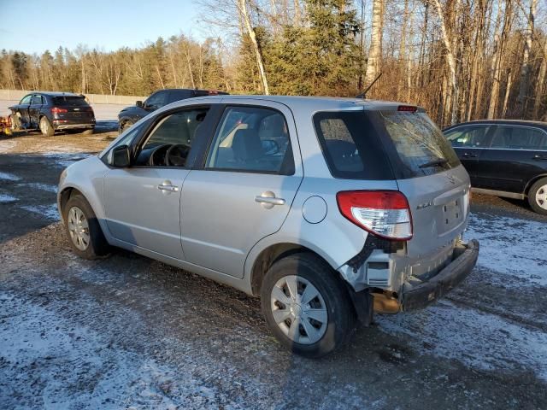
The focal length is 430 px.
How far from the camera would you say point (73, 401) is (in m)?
2.54

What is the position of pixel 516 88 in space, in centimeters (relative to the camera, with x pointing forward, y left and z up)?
(2392, -1354, 650)

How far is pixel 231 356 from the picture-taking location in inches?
119

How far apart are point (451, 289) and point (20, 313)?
3412 millimetres

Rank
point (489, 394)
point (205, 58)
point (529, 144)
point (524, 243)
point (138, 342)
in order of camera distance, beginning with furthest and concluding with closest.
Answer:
point (205, 58) → point (529, 144) → point (524, 243) → point (138, 342) → point (489, 394)

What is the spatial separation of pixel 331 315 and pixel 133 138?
8.78 ft

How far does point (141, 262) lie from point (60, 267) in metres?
0.84

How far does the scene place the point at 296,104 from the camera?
315cm

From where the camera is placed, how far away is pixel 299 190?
2887 mm

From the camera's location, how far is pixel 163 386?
2686 millimetres

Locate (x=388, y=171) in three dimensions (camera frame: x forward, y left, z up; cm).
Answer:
(273, -73, 21)

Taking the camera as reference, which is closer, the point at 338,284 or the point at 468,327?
the point at 338,284

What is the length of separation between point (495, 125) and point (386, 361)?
255 inches

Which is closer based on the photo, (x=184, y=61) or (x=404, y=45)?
(x=404, y=45)

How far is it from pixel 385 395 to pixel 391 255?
0.86m

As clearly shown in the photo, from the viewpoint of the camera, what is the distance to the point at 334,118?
2.95 meters

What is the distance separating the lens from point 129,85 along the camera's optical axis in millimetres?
75438

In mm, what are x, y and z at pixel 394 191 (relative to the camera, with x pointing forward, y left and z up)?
(2660, -749, 82)

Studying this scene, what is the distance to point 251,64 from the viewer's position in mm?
26391

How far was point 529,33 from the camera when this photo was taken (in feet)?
58.6

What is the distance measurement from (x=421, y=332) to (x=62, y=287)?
10.7ft

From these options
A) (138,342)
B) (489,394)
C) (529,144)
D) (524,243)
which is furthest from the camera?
(529,144)

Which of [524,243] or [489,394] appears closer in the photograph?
[489,394]
